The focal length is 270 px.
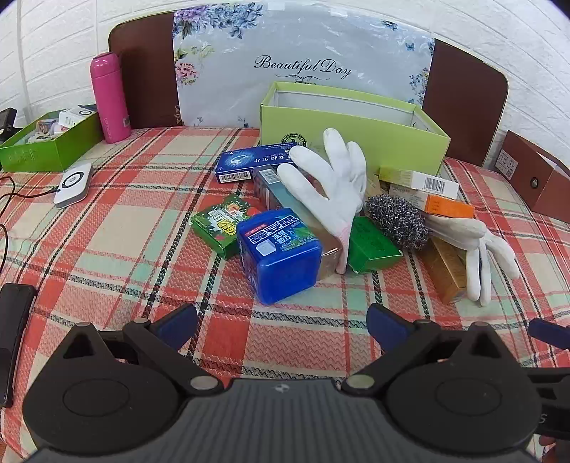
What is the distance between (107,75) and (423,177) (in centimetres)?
55.5

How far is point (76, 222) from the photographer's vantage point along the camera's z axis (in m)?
0.27

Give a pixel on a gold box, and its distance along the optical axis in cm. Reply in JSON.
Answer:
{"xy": [445, 274], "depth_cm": 22.7}

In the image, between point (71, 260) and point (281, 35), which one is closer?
point (71, 260)

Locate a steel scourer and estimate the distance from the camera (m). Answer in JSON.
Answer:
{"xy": [399, 220], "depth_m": 0.246}

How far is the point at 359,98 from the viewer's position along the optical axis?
1.401 feet

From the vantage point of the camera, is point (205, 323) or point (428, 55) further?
point (428, 55)

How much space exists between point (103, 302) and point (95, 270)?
0.148 ft

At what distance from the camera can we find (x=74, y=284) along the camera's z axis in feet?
0.70

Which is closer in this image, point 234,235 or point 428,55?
point 234,235

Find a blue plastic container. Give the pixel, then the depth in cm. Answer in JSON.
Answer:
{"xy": [281, 256], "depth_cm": 19.2}

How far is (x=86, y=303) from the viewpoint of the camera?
0.659 ft

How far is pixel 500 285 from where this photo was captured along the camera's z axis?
247 millimetres

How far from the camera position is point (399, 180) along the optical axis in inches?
11.27

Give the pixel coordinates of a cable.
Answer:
(37, 195)

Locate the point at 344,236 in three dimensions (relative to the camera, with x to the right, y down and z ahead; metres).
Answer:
(0.054, -0.004, 0.220)

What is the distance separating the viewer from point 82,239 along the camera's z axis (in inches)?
9.99

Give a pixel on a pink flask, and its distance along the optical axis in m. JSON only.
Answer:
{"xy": [108, 96], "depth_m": 0.384}

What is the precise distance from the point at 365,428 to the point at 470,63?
60.5cm

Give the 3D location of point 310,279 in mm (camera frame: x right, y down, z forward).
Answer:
(25, 33, 223)

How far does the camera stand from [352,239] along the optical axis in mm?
241

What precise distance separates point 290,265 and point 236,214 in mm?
103

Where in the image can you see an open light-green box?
(356, 139)
